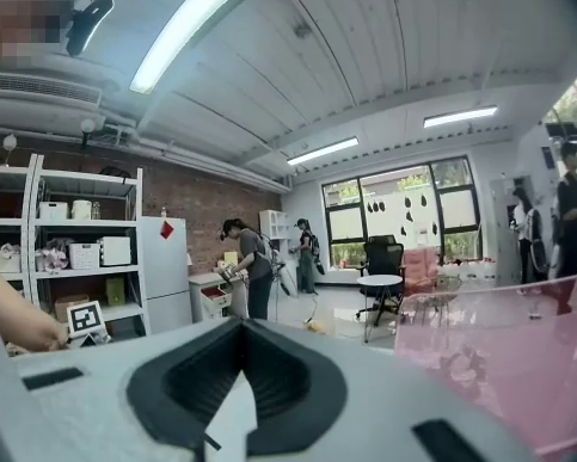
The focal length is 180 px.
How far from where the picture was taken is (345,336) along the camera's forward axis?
2.073 metres

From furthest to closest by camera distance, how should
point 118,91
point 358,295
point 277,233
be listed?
point 277,233 > point 358,295 > point 118,91

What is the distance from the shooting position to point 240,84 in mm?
1678

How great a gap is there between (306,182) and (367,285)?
140.46 inches

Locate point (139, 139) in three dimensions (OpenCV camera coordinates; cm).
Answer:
(-177.6, -117.7, 159.9)

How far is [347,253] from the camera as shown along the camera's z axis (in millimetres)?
4727

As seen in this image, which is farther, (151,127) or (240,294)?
(240,294)

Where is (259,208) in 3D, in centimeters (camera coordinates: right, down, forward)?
(-69.4, -56.2, 438.3)

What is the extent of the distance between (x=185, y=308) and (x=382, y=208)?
15.027 ft

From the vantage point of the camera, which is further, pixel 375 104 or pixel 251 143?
pixel 251 143

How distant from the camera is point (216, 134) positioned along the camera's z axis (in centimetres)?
254.1

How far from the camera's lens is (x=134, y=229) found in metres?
1.542

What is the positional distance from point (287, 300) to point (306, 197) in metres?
2.740

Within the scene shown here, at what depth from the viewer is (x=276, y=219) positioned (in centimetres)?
441.7

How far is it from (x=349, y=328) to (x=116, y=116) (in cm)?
391.8

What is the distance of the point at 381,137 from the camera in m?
3.324

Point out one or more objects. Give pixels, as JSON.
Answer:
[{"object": "organizer", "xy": [519, 369]}]

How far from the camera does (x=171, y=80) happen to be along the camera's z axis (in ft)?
3.833
